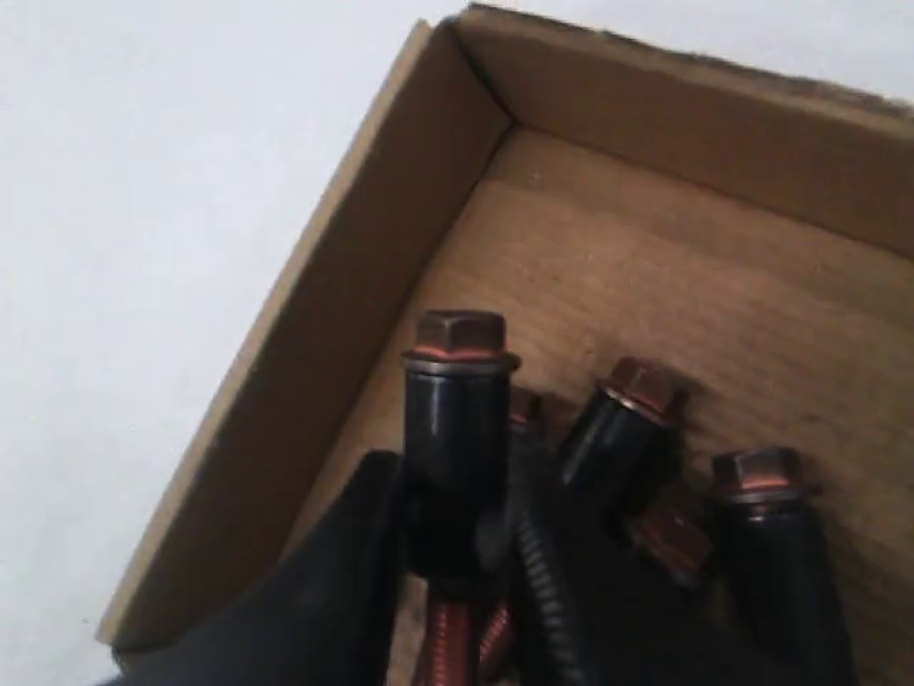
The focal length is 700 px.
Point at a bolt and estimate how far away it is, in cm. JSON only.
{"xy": [646, 386], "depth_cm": 14.8}
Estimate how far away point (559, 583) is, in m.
0.08
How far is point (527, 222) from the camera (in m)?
0.17
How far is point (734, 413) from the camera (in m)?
0.14
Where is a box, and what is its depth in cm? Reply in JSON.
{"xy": [703, 215], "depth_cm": 15.8}
